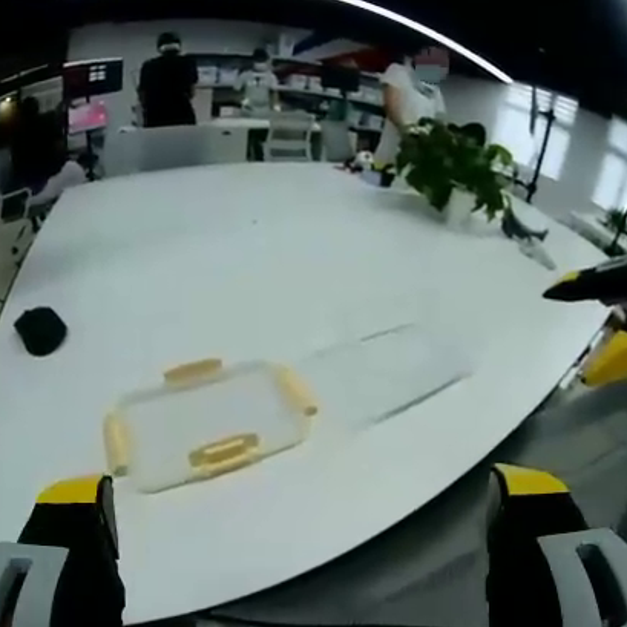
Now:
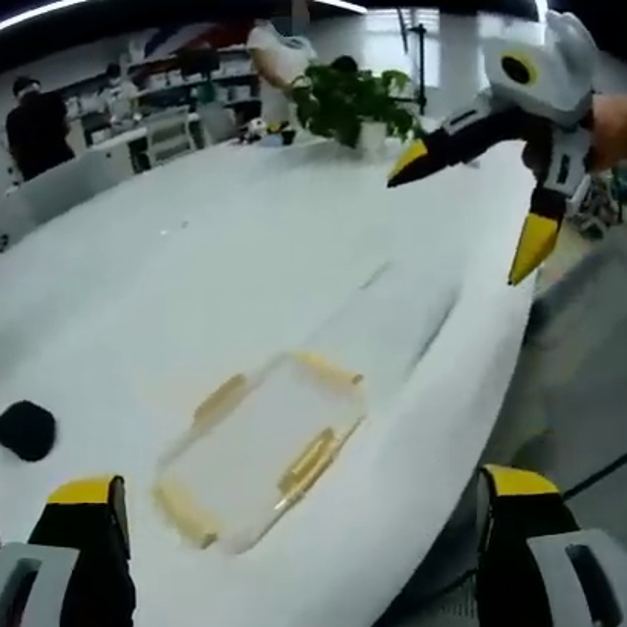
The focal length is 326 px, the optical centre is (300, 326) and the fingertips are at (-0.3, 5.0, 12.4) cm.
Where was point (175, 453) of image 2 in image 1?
[139, 398]
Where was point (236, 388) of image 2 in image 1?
[208, 371]
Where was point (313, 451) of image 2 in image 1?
[231, 445]
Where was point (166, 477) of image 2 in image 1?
[122, 412]
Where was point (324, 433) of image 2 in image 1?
[248, 435]
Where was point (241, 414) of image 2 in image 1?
[203, 394]
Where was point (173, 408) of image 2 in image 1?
[159, 361]
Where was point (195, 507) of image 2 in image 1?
[126, 442]
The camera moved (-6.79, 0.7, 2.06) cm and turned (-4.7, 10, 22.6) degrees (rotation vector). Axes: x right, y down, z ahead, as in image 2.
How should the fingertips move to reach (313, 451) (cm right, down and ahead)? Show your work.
Match in image 1: (231, 445)
Lens distortion: small
Corrected for the turn = (231, 445) rotated by (4.7, -10, -22.6) degrees = (221, 449)
Shift in x = 221 - 313 = -92 px
Pixels from centre = 221 - 300 = -79 px
Depth = (focal length · move right - pixels from centre · move ahead) / shift = (326 · (-6.79) - (-79) · 2.06) / (-92) = (-2213.54 - (-162.74)) / (-92) = -2050.8 / (-92) = 22.3 cm
Right of the camera ≈ 0.9 cm
Down from the camera ≈ 9.0 cm
Offset = (right, down, depth) - fingertips = (0.9, 9.0, 22.3) - (-0.3, 5.0, 12.4) = (1.2, 4.0, 9.9) cm
If I closed now, would that point be between the fingertips? no
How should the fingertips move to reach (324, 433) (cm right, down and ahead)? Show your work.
Match in image 1: (248, 435)
Lens distortion: small
Corrected for the turn = (248, 435) rotated by (4.7, -10, -22.6) degrees = (233, 432)
Shift in x = 233 - 324 = -91 px
Pixels from centre = 233 - 300 = -67 px
Depth = (focal length · move right - pixels from centre · move ahead) / shift = (326 · (-6.79) - (-67) · 2.06) / (-91) = (-2213.54 - (-138.02)) / (-91) = -2075.52 / (-91) = 22.8 cm
Right of the camera ≈ 1.7 cm
Down from the camera ≈ 7.7 cm
Offset = (right, down, depth) - fingertips = (1.7, 7.7, 22.8) - (-0.3, 5.0, 12.4) = (2.0, 2.7, 10.4) cm
If I closed now, would that point be between the fingertips? no
